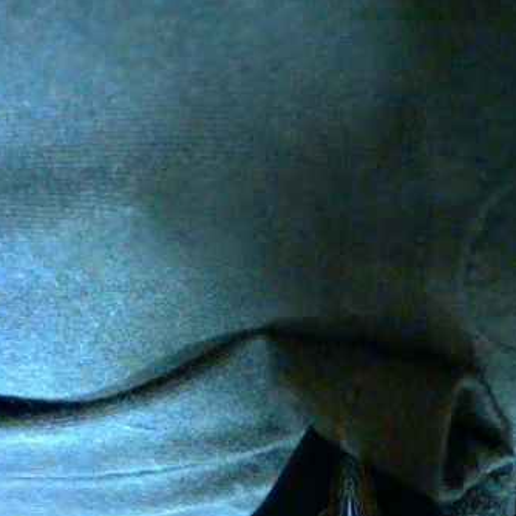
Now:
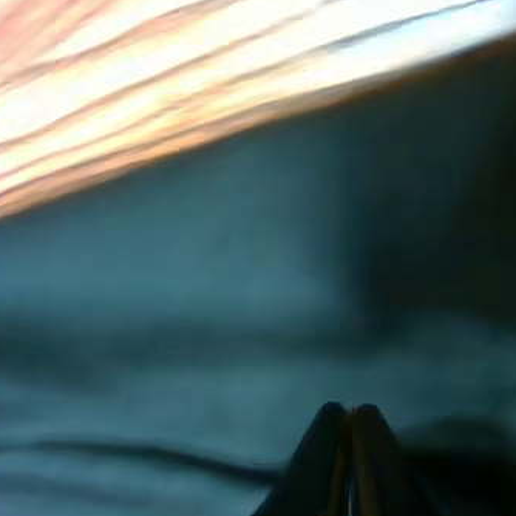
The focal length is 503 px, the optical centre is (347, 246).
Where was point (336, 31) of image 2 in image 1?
out of view
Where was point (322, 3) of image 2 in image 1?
out of view
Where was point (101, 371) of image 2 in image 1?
out of view
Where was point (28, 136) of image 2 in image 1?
out of view
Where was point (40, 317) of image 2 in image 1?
out of view
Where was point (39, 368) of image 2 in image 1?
out of view
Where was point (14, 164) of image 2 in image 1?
out of view
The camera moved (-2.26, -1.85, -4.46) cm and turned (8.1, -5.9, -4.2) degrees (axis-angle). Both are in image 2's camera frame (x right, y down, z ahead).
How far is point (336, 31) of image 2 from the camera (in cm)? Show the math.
In image 1: out of view, so can't triangulate
Estimated depth ≈ 8.6 cm
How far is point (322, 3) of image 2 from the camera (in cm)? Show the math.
In image 1: out of view, so can't triangulate
Estimated depth ≈ 8.5 cm
